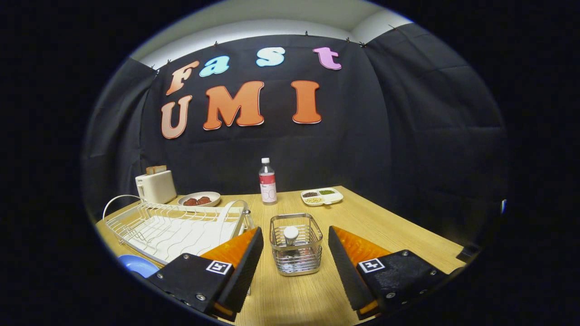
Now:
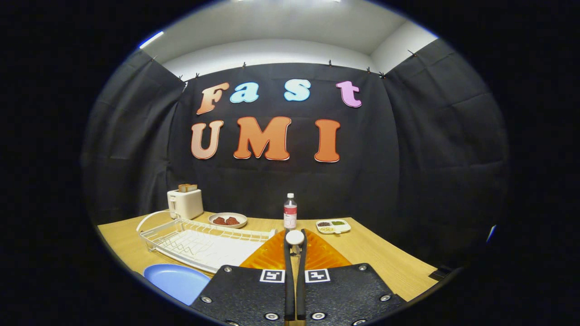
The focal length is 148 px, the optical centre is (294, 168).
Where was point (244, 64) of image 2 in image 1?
[216, 42]
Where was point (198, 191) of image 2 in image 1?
[167, 172]
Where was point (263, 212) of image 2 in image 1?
[239, 187]
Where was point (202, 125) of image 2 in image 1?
[171, 104]
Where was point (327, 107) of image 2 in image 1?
[304, 70]
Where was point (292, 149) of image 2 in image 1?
[266, 112]
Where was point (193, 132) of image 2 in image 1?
[163, 113]
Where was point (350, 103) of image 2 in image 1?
[329, 66]
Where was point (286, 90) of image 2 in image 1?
[258, 58]
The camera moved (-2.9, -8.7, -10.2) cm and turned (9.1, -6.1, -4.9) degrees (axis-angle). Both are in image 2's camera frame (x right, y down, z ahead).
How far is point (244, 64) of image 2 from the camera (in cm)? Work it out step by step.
Match in image 1: (216, 42)
Lens distortion: too large to triangulate
Depth by eye ≈ 92.9 cm
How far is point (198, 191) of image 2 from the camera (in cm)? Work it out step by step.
Match in image 1: (167, 172)
Lens distortion: too large to triangulate
Depth by eye ≈ 70.0 cm
